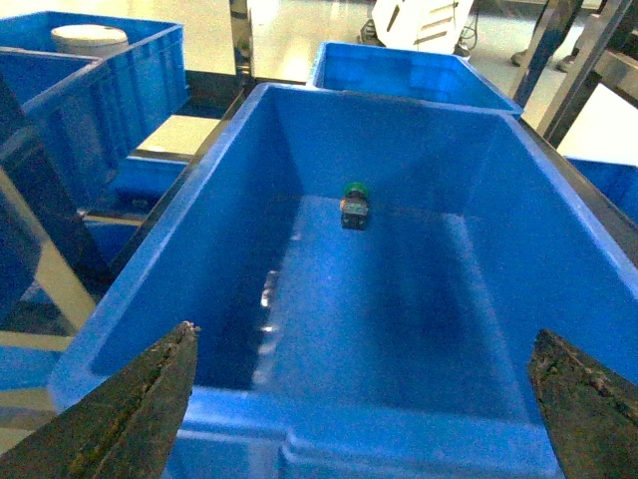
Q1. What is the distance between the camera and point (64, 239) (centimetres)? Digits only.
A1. 30.9

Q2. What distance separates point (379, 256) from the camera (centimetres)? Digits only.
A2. 55.6

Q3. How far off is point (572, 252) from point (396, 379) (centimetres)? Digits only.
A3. 20.5

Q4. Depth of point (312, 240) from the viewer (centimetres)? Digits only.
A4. 56.7

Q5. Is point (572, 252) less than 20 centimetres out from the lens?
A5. no

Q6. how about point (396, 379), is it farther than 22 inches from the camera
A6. no

